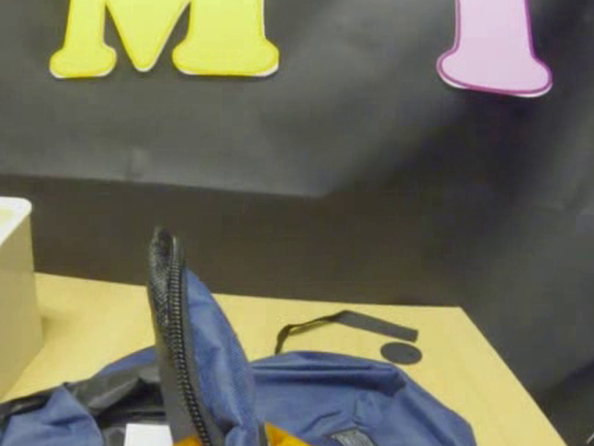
depth of the spot at (414, 22) = 55.4 cm
the spot at (121, 435) range from camera = 31.0 cm
distance between the spot at (151, 381) and the spot at (414, 22) = 58.3 cm
how much farther the spot at (104, 334) is than the spot at (10, 342) = 13.7 cm
farther target (the spot at (298, 340), the spot at (151, 381)) = The spot at (298, 340)
the spot at (259, 169) z-depth = 62.7 cm
the spot at (298, 340) ↔ the spot at (259, 169) distance = 26.7 cm
